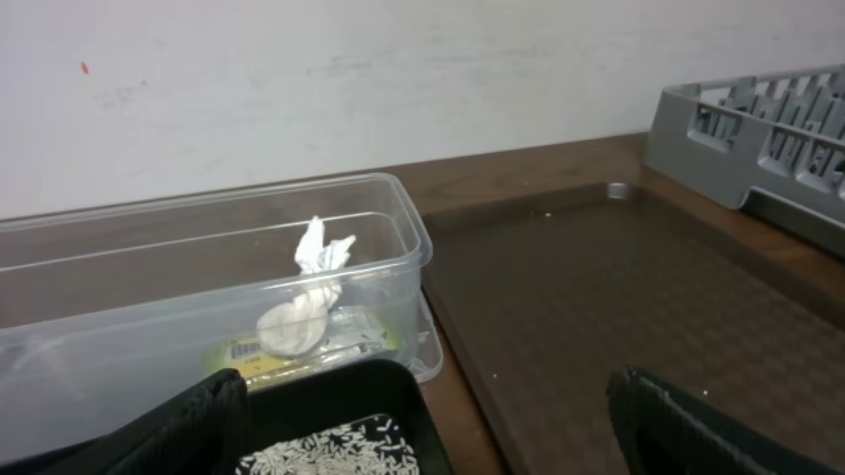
Prompt: For the brown tray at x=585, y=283, what's the left/right correction for the gripper?
A. 13.9 cm left B. 13.9 cm right
Response: B

Prompt: how far is the brown tray in front of gripper along the direction its pointing
A. 15.6 cm B. 39.6 cm C. 63.2 cm D. 24.9 cm
Response: D

